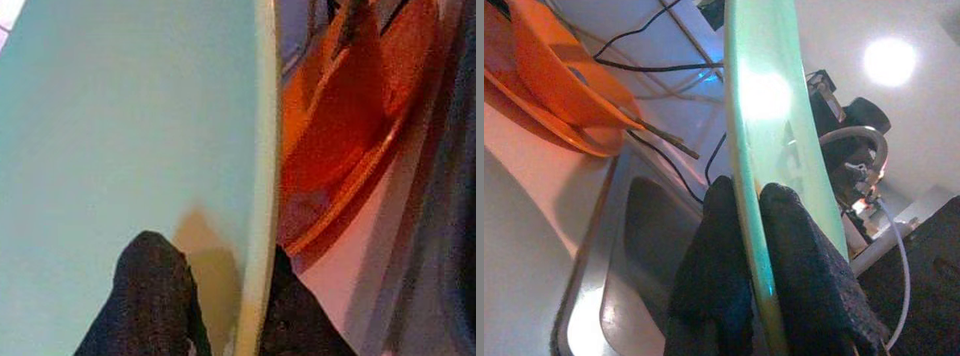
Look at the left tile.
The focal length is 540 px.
The distance between the lens and the plate at column 119, row 147 is 0.144 m.
Of the point at column 90, row 201 and the point at column 450, row 215, the one nearer the lens is the point at column 90, row 201.
Judging by eye, the point at column 418, row 120 is 0.345 m from the camera.
Between the point at column 126, row 98 and the point at column 272, row 32, the one closer to the camera is the point at column 272, row 32.
Looking through the camera, the point at column 401, row 18 is about 0.442 m away.
From where the picture was taken, the point at column 423, row 44 is about 0.382 m away.
